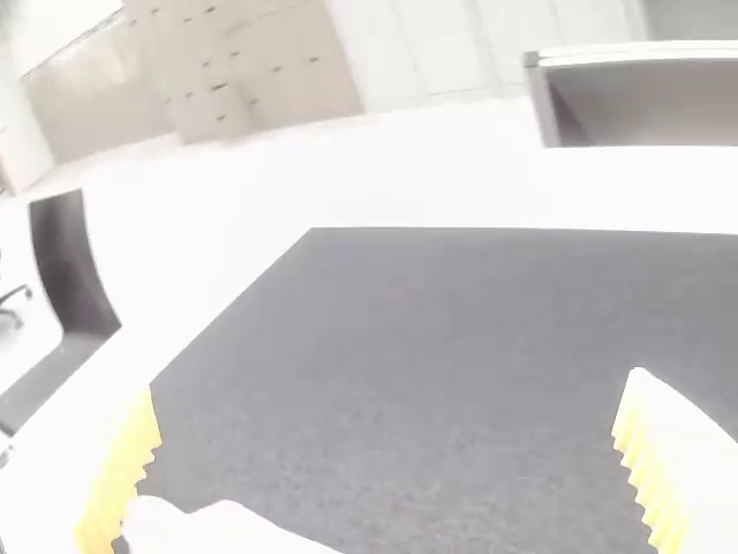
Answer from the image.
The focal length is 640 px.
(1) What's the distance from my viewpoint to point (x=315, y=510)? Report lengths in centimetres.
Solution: 49.5 centimetres.
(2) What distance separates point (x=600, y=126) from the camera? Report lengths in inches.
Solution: 49.2 inches.
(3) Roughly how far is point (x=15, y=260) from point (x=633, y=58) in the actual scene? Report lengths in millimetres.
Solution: 4378 millimetres.
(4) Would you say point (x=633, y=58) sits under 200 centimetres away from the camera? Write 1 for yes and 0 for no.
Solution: 1
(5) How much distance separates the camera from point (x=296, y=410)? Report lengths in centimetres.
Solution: 61.4 centimetres.
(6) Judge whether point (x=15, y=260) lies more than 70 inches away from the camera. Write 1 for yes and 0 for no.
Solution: 1
